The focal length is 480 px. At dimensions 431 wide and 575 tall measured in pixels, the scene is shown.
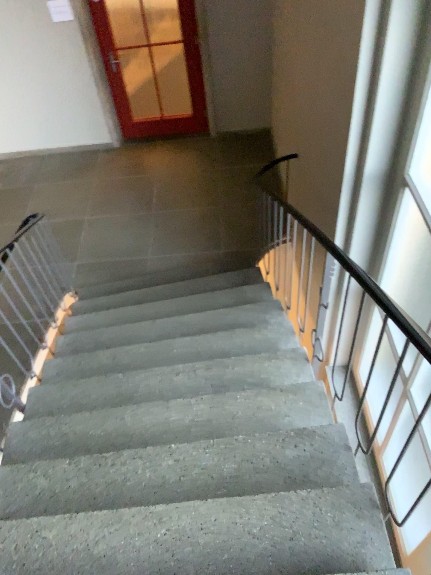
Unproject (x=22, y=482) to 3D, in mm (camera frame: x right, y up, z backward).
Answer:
(-836, -876, -2094)

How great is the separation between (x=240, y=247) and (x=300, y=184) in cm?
113

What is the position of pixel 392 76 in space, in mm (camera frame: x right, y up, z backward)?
(761, 874, -2051)

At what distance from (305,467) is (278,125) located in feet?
11.2

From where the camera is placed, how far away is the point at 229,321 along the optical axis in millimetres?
3332

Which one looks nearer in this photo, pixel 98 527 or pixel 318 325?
pixel 98 527

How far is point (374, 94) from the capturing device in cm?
213

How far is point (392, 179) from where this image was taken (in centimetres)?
238

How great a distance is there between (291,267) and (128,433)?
1.49 metres

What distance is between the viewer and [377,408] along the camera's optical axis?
2.69 metres

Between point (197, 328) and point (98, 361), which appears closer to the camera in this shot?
point (98, 361)

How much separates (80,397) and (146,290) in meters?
1.52

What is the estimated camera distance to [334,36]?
247cm

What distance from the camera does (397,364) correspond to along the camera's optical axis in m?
1.61

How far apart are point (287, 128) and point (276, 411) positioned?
278 centimetres

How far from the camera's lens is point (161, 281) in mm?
4230

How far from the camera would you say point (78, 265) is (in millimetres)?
4621

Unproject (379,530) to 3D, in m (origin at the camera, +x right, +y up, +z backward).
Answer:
(0.58, -0.87, -1.68)

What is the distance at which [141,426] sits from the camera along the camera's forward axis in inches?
92.4

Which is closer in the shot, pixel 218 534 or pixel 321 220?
pixel 218 534

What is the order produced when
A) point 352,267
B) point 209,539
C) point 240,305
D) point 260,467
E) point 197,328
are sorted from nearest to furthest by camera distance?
point 209,539, point 260,467, point 352,267, point 197,328, point 240,305

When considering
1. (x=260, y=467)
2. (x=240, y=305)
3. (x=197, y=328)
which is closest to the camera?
(x=260, y=467)

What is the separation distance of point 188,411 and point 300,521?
86 cm
